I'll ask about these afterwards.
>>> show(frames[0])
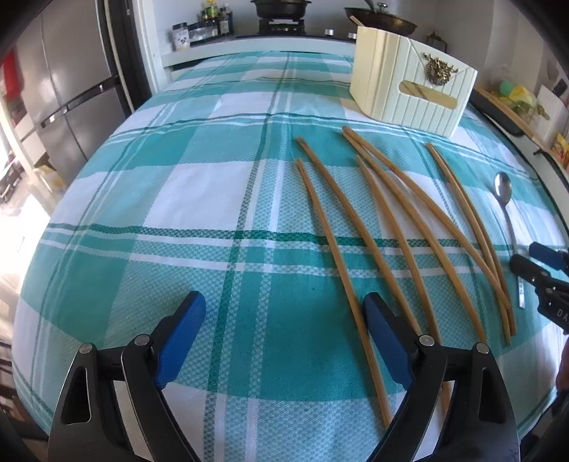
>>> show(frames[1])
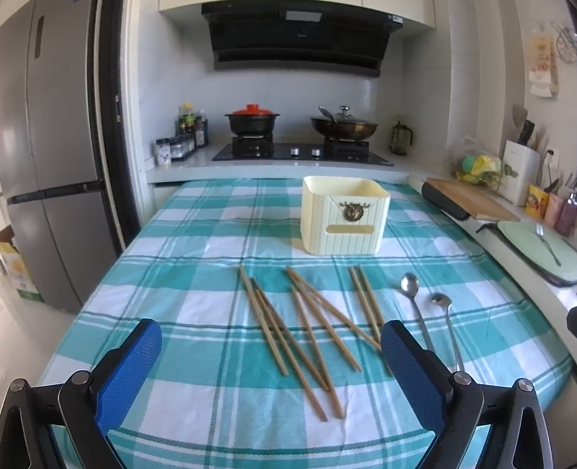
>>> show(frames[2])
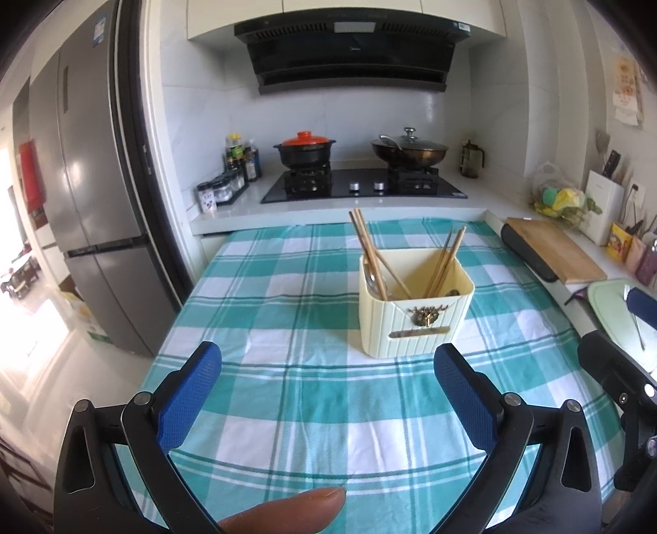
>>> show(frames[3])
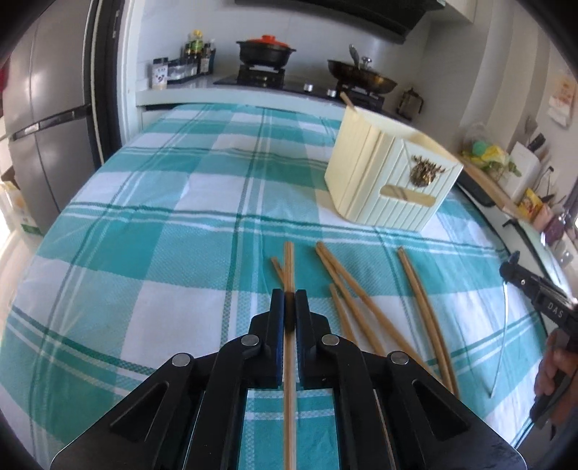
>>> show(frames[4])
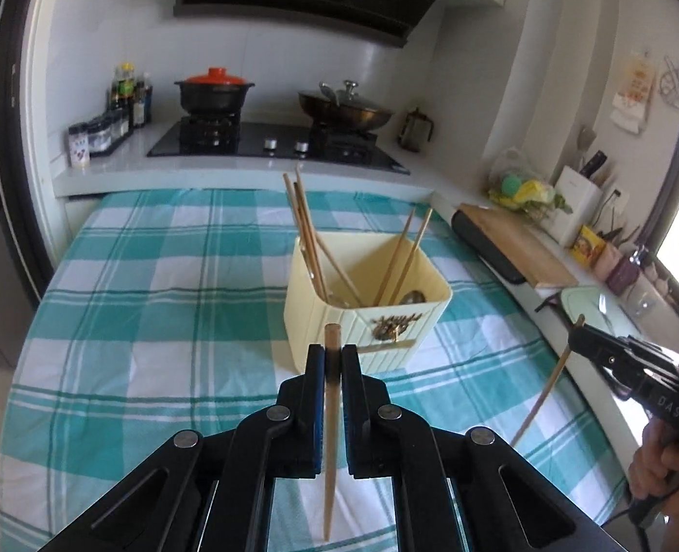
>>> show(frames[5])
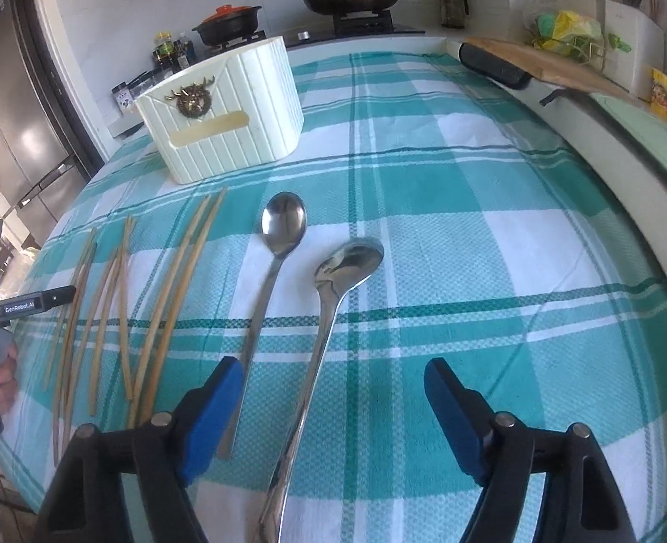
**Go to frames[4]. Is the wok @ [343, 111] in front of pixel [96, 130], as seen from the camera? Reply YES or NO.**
NO

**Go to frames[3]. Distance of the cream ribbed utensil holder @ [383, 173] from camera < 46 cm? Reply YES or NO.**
YES

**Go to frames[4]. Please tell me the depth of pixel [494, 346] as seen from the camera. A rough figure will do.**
About 45 cm from the camera.

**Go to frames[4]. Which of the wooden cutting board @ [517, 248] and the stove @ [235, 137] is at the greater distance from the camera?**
That's the stove.

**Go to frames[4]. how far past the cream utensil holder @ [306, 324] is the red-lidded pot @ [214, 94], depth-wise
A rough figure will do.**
Just about 37 cm.

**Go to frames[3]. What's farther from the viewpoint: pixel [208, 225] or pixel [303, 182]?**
That would be pixel [303, 182].

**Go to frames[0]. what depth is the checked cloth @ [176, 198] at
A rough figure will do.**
Roughly 16 cm.

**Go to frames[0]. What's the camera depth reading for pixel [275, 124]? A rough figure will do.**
22 cm from the camera.

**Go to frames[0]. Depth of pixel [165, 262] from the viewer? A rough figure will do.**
Approximately 13 cm.

